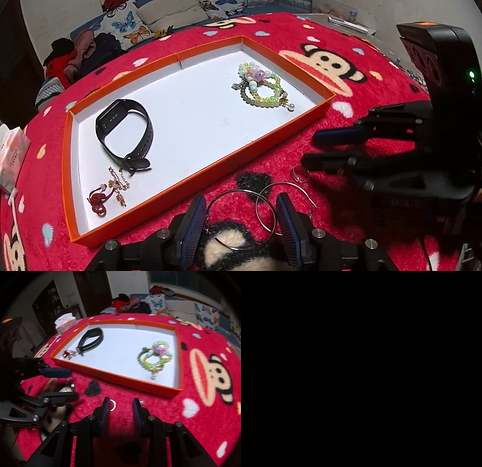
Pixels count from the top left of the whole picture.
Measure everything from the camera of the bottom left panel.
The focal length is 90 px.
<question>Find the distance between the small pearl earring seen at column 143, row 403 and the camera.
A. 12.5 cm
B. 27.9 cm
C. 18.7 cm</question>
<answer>A</answer>
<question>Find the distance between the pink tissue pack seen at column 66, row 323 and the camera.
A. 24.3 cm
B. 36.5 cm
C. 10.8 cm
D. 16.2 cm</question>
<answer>B</answer>
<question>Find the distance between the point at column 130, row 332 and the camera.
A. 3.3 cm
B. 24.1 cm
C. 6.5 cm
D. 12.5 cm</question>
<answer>B</answer>
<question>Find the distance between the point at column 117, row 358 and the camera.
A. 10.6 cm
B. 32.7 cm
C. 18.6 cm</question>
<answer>C</answer>
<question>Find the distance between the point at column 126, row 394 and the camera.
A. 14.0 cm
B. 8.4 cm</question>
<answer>A</answer>
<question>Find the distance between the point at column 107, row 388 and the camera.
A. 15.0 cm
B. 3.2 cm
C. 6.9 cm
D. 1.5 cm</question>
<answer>A</answer>
